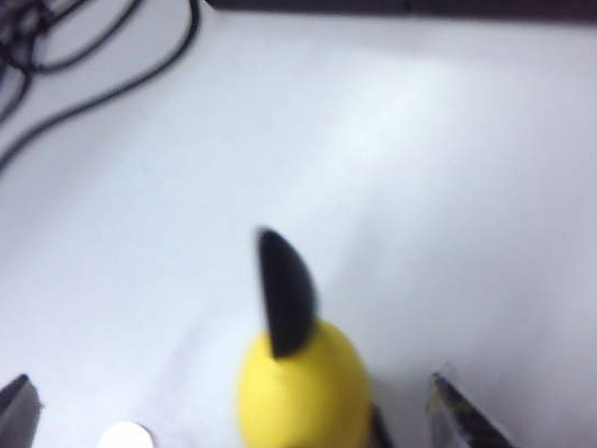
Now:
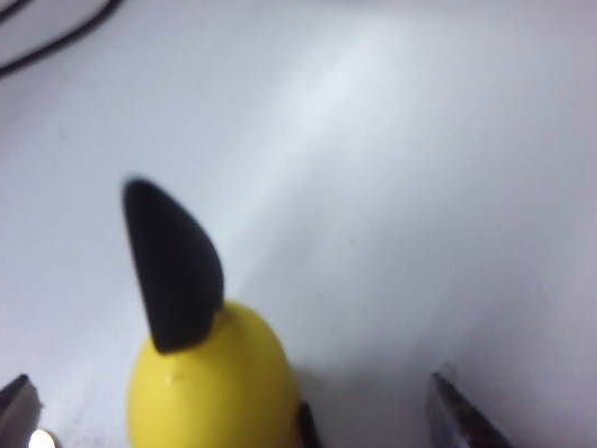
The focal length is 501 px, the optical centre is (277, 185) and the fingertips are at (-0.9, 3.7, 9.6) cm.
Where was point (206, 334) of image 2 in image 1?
[305, 345]
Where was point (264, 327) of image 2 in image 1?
[345, 340]
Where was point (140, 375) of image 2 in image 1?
[247, 377]
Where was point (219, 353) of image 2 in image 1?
[314, 360]
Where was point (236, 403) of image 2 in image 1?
[329, 401]
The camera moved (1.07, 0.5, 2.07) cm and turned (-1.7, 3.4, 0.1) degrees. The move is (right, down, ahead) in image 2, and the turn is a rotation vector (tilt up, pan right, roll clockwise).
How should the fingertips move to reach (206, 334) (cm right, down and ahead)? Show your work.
Same point in image 1: (305, 345)
Lens distortion: small
With the camera's turn undone = (305, 345) rotated by (1.7, -3.4, -0.1) degrees = (275, 329)
Shift in x = 275 − 206 = 69 px
Pixels from centre = 275 − 277 = -2 px
Depth = (focal length × move right − pixels from centre × move ahead) / shift = (501 × 1.07 − (-2) × 2.07) / 69 = (536.07 − (-4.14)) / 69 = 540.21 / 69 = 7.8 cm
Right of the camera = (x − centre x) × depth / focal length = (206 − 277) × 7.8 / 501 = -1.1 cm
Down from the camera = (y − centre y) × depth / focal length = (334 − 185) × 7.8 / 501 = 2.3 cm
From the fingertips = (right, down, depth) − fingertips = (-1.1, 2.3, 7.8) − (-0.9, 3.7, 9.6) = (-0.2, -1.4, -1.8) cm
Would the fingertips close on that exact spot? no
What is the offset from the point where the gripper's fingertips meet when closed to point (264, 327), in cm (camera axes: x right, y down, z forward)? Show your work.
Same point in image 1: (345, 340)
Lens distortion: small
With the camera's turn undone = (345, 340) rotated by (1.7, -3.4, -0.1) degrees = (315, 323)
Shift in x = 315 − 264 = 51 px
Pixels from centre = 315 − 277 = 38 px
Depth = (focal length × move right − pixels from centre × move ahead) / shift = (501 × 1.07 − 38 × 2.07) / 51 = (536.07 − 78.66) / 51 = 457.41 / 51 = 9.0 cm
Right of the camera = (x − centre x) × depth / focal length = (264 − 277) × 9.0 / 501 = -0.2 cm
Down from the camera = (y − centre y) × depth / focal length = (327 − 185) × 9.0 / 501 = 2.6 cm
From the fingertips = (right, down, depth) − fingertips = (-0.2, 2.6, 9.0) − (-0.9, 3.7, 9.6) = (0.7, -1.1, -0.6) cm
Would the fingertips close on that exact spot? maybe
